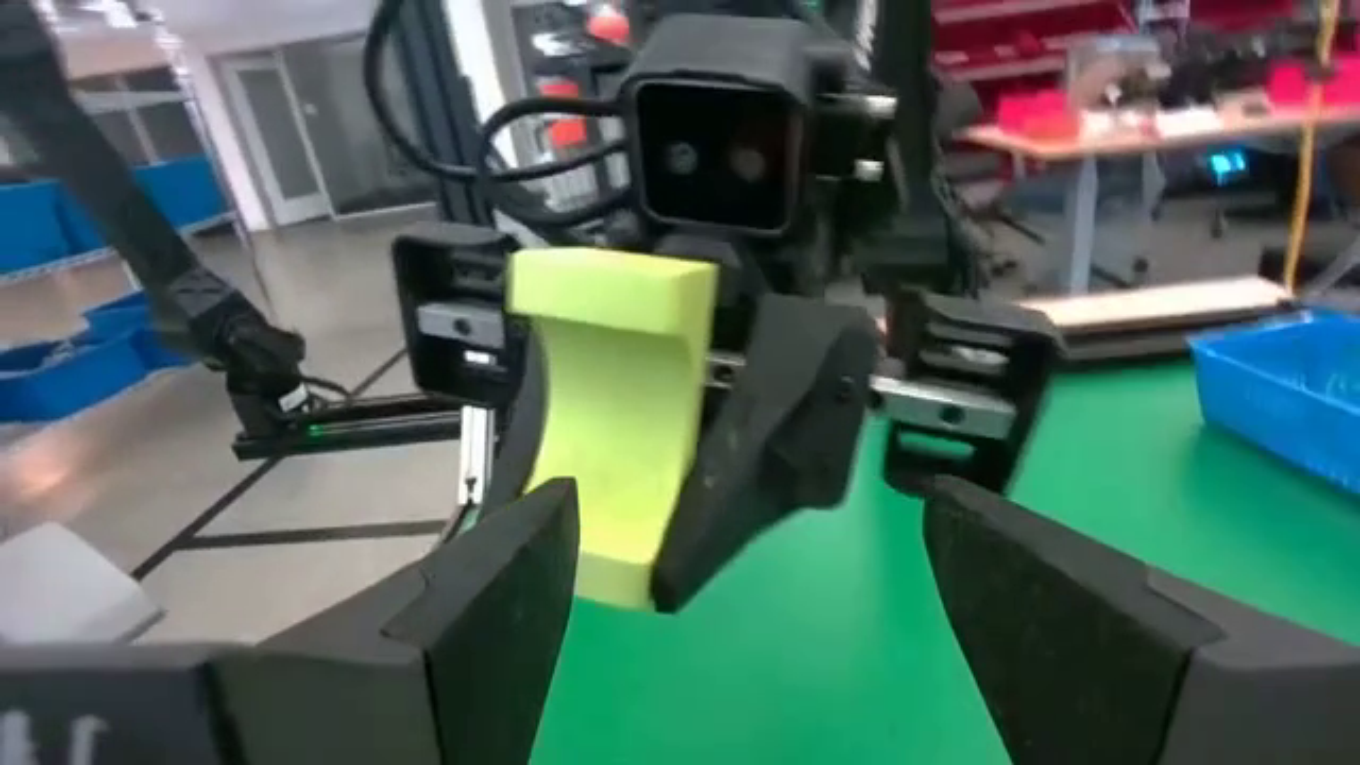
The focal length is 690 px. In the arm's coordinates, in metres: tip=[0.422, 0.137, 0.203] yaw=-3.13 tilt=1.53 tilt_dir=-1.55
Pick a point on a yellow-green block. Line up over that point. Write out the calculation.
Yellow-green block: pixel (617, 307)
Where the gripper would land: below the picture
Gap right in the picture ≈ -0.016 m
Gap up in the picture ≈ 0.013 m
Picture right, in the arm's axes = (cos(yaw), sin(yaw)) = (cos(-3.13), sin(-3.13)) = (-1.000, -0.012)
Picture up, in the arm's axes = (-sin(yaw), cos(yaw)) = (0.012, -1.000)
Move = gap right × picture right + gap up × picture up = -0.016 × (-1.000, -0.012) + 0.013 × (0.012, -1.000) = (0.016, -0.013) m
Target = tip + move = (0.422, 0.137) + (0.016, -0.013) = (0.438, 0.124) m
Distance to move = √(0.016² + (-0.013)²) = 0.021 m
Already lined up (within 0.02 m)? 0.021 ≥ 0.02, so no
